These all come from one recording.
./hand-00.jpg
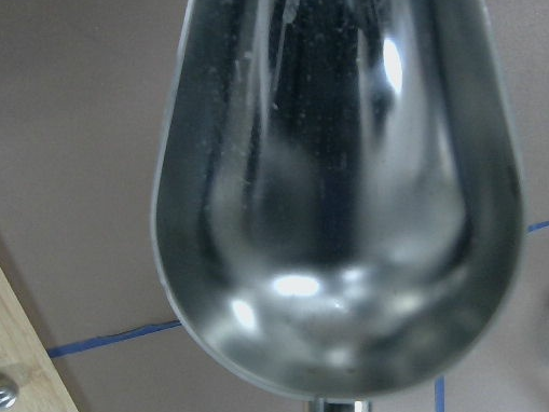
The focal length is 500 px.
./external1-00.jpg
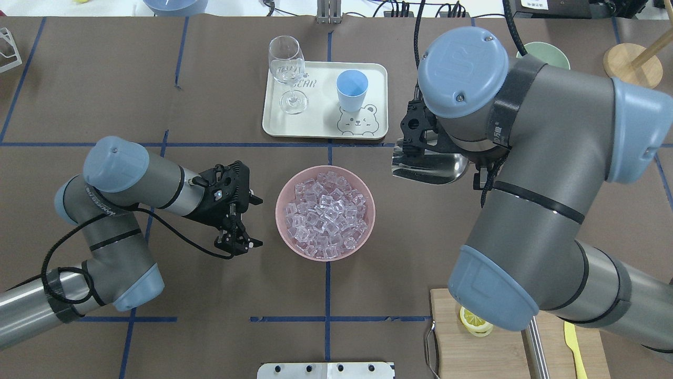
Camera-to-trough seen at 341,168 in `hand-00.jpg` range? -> Roughly 13.3cm
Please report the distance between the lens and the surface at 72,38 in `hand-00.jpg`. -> Roughly 31.0cm
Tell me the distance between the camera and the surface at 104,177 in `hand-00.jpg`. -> Roughly 35.3cm
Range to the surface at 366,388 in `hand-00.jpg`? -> Roughly 11.9cm
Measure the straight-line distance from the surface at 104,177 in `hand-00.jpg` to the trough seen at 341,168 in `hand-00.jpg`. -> Roughly 25.9cm
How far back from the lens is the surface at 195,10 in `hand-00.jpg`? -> Roughly 15.5cm
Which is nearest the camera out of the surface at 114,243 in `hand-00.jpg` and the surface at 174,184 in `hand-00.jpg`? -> The surface at 174,184 in `hand-00.jpg`
